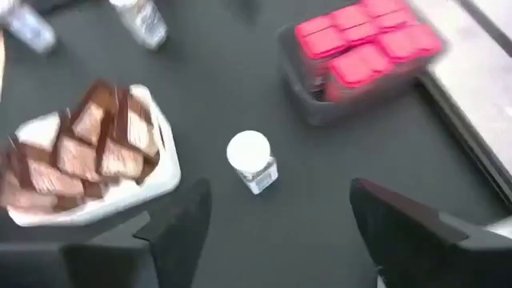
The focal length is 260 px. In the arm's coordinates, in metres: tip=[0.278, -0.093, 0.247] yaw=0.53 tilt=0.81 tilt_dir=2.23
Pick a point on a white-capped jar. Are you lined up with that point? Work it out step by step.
White-capped jar: pixel (251, 159)
Spot straight below the gripper: (291, 242)
Error right in the image: about -0.036 m
Error up in the image: about 0.072 m
Image right, in the arm's axes = (cos(yaw), sin(yaw)) = (cos(0.53), sin(0.53)) = (0.863, 0.506)
Image up, in the arm's axes = (-sin(yaw), cos(yaw)) = (-0.506, 0.863)
Move = error right * image right + error up * image up = -0.036 * (0.863, 0.506) + 0.072 * (-0.506, 0.863) = (-0.068, 0.044) m
New position = tip + move = (0.278, -0.093) + (-0.068, 0.044) = (0.210, -0.049) m
Length of the move = sqrt((-0.068)^2 + 0.044^2) = 0.081 m
Lined up (within 0.02 m)? 0.081 >= 0.02, so no
